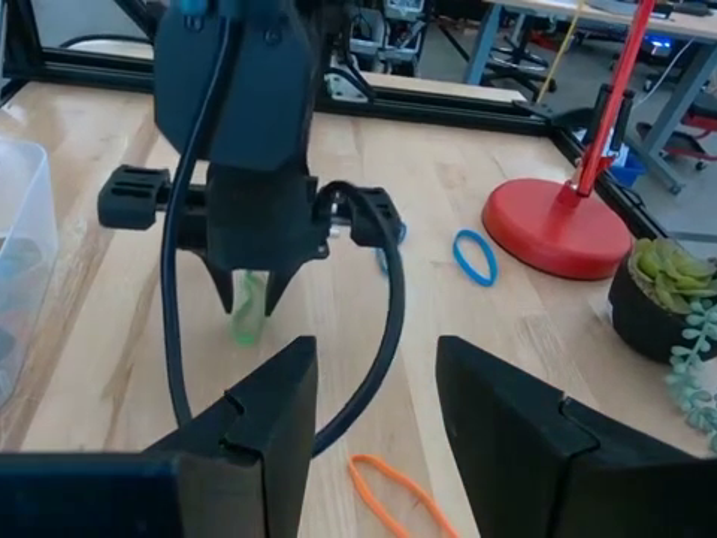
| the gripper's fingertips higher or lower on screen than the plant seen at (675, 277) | lower |
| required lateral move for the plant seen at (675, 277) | right |
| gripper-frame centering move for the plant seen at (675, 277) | 246 mm to the right, 73 mm down |
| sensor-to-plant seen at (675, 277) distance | 353 mm |
